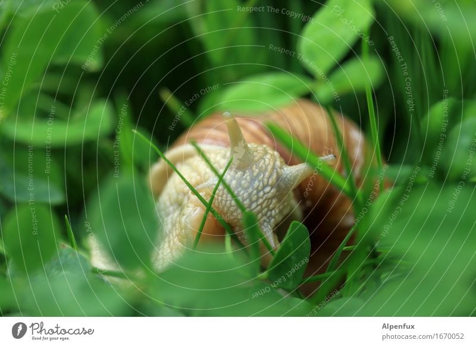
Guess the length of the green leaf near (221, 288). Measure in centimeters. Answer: 2.7
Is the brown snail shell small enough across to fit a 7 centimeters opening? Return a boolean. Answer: true
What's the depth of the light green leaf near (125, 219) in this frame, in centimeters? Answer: 11.6
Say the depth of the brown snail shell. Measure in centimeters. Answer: 14.6
